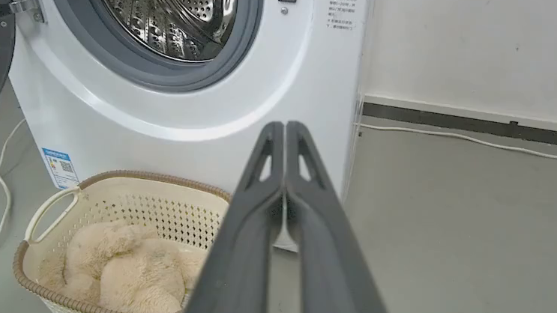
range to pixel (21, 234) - 73.9 cm.
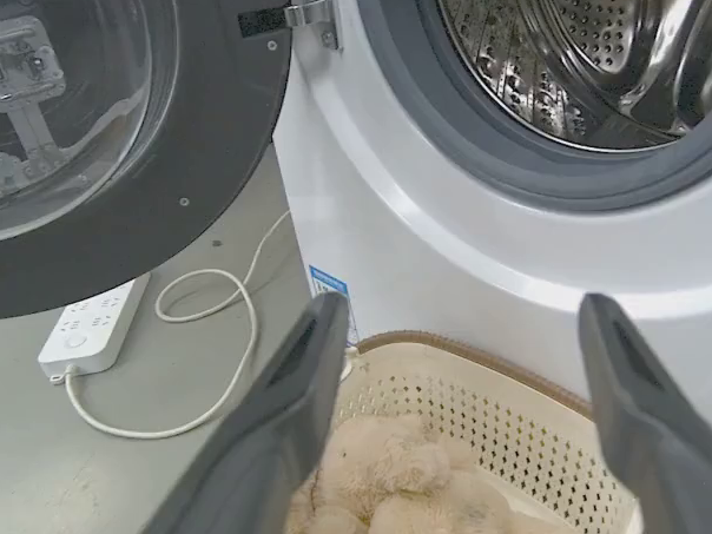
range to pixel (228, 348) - 83.6 cm.
